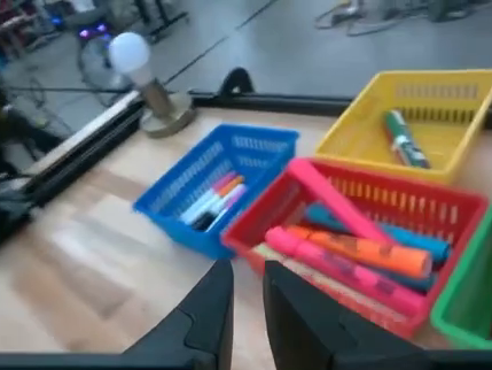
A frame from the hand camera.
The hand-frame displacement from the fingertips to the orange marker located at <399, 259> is 11.6 cm right, 6.4 cm down and 12.7 cm forward.
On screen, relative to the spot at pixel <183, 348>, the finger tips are higher.
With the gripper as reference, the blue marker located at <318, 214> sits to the right.
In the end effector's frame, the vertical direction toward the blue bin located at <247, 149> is down.
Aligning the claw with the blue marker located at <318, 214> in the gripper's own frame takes 8.5 cm right and 6.6 cm down.
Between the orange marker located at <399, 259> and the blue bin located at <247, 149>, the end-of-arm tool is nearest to the orange marker.
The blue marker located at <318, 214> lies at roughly 33.3 cm from the camera.
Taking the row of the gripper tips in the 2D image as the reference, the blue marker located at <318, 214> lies above it.
